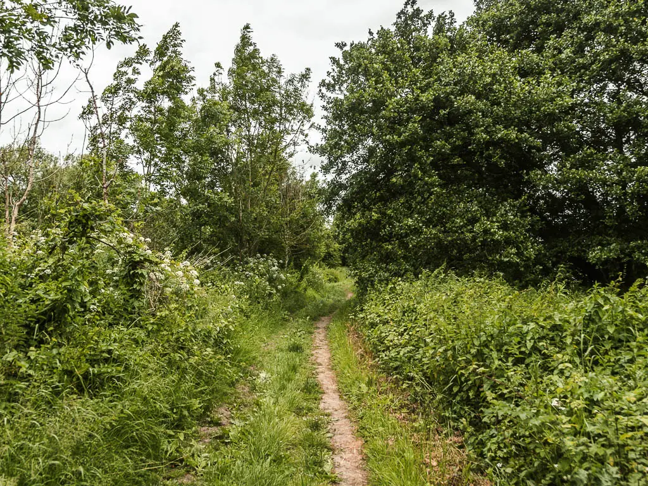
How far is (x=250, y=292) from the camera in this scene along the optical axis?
1199 centimetres

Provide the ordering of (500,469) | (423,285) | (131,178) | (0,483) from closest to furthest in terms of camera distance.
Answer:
1. (0,483)
2. (500,469)
3. (423,285)
4. (131,178)

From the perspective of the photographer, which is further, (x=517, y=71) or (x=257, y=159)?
(x=257, y=159)

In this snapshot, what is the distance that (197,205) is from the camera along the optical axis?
1302 centimetres

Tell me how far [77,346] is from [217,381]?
2.30 metres

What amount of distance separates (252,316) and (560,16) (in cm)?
1541

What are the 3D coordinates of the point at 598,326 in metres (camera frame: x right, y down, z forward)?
(3.48, 1.05, 3.90)

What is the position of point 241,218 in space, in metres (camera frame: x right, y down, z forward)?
(-3.96, -1.20, 14.78)

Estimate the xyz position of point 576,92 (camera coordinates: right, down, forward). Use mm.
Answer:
(8592, -5108, 10477)

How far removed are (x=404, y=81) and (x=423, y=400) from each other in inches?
433

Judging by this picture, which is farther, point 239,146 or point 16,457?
point 239,146

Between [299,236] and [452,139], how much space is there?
9.67 metres

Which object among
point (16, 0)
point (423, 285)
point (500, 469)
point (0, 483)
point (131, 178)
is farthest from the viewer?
point (131, 178)

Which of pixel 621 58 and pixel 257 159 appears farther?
pixel 257 159

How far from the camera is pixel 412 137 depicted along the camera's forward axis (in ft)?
36.8

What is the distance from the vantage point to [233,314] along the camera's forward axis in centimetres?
818

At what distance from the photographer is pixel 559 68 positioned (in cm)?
1097

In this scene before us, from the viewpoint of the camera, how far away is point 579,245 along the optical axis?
10430mm

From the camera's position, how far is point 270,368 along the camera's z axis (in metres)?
6.65

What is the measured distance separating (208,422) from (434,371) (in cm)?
349

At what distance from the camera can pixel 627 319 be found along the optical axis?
3857mm

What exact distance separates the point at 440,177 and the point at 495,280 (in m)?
5.01

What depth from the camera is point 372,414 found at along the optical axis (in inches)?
190
